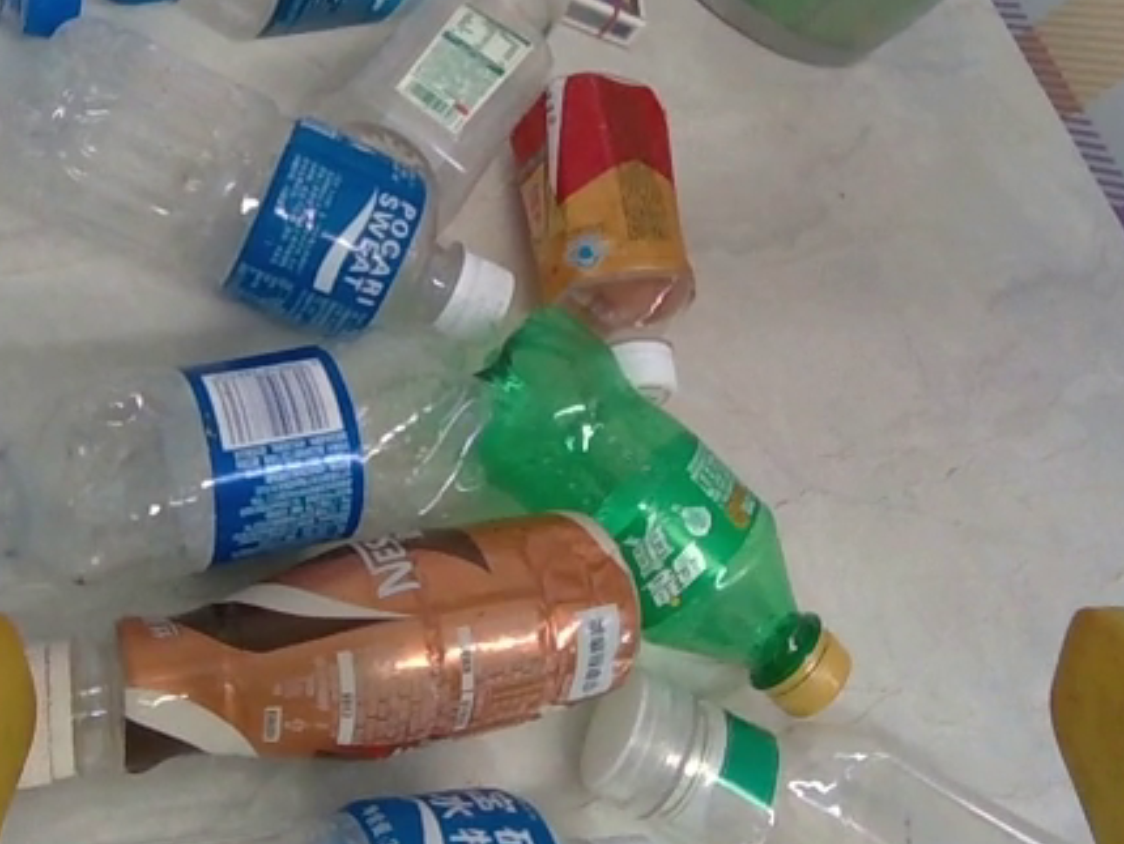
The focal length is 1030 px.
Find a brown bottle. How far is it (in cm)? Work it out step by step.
Location: (362, 644)
Edges: (308, 561), (341, 754)
Apparent size = √((341 − 308)² + (754 − 561)²) = 196 px
Actual size ≈ 4.8 cm
Depth = focal length × actual size / apparent size = 1030 × 4.8 / 196 = 25.2 cm
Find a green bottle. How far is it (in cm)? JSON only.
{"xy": [626, 489], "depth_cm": 32.2}
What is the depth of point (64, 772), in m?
0.238
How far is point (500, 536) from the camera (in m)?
0.289
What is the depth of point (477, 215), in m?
0.420
